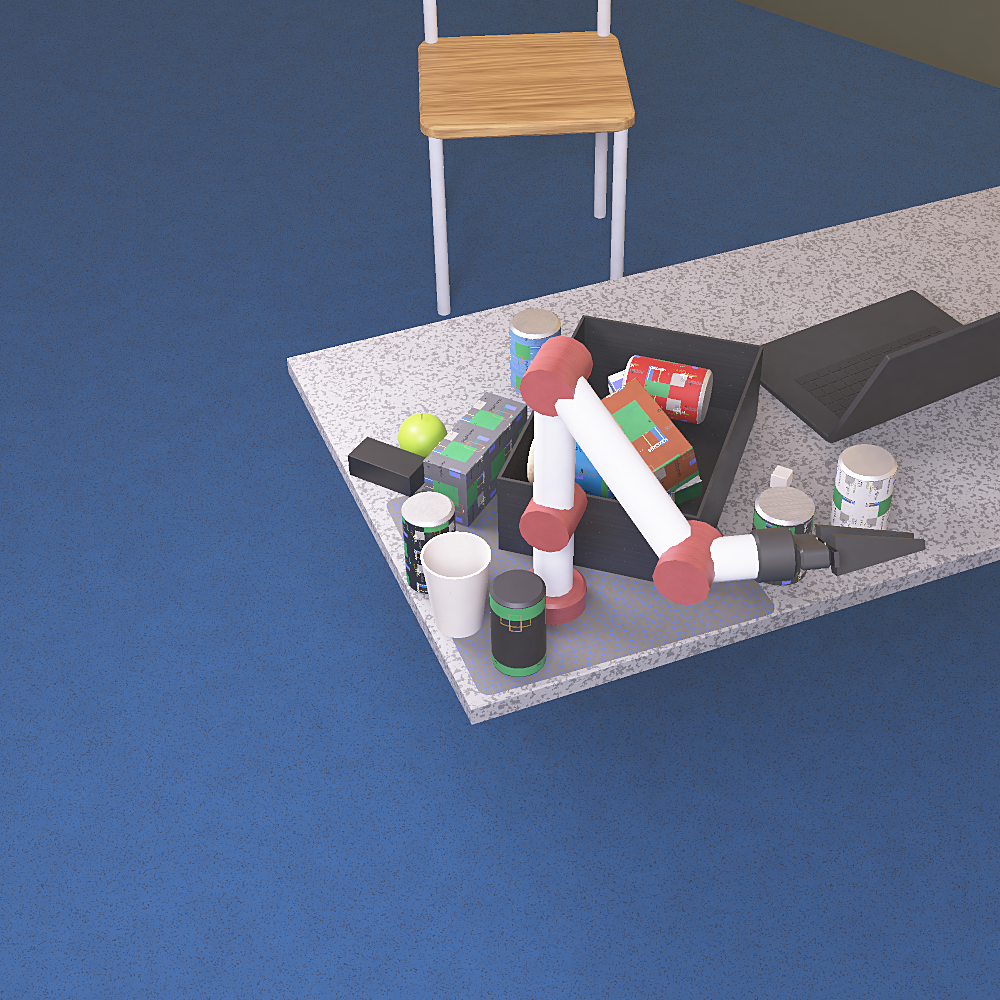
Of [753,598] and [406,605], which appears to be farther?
[406,605]

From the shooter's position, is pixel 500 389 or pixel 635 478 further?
pixel 500 389

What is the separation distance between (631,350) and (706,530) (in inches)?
24.59

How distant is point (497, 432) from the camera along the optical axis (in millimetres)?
2233

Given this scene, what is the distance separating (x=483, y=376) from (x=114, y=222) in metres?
1.855

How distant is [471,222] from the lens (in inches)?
157.54

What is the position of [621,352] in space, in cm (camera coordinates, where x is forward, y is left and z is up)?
(240.3, -17.3, 21.0)

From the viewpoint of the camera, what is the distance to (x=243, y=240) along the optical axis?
396.0cm

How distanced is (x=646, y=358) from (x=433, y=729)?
2.758 feet

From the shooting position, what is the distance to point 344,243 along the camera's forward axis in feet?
12.931

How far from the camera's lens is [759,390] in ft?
8.021

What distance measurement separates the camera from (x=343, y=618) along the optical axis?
298.7cm

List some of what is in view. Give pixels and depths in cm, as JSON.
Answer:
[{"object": "box", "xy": [387, 466], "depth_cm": 227.2}, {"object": "can", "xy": [518, 622], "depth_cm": 195.4}]

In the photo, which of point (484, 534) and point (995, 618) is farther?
point (995, 618)

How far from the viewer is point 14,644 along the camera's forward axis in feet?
9.691

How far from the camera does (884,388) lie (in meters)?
2.249

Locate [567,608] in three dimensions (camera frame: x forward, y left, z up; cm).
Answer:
(206.7, -8.3, -13.3)

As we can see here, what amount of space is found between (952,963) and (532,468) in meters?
0.976
